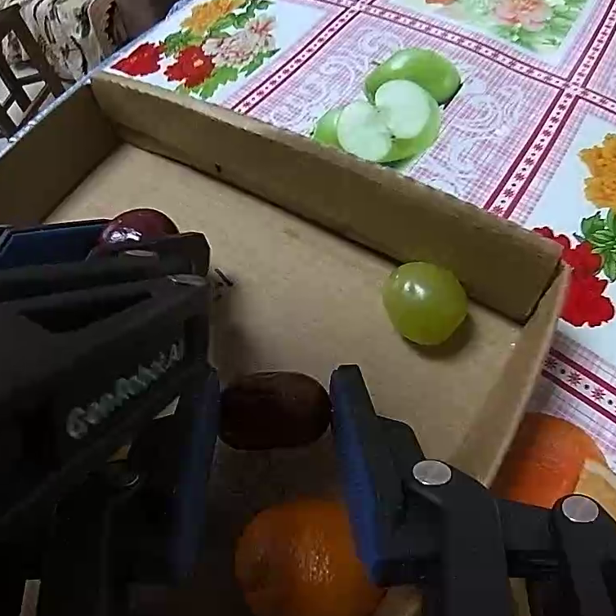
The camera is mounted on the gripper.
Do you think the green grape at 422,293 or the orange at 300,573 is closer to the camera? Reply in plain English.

Pretty sure it's the orange.

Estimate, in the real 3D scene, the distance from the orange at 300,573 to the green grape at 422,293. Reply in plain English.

Somewhere around 8 centimeters.

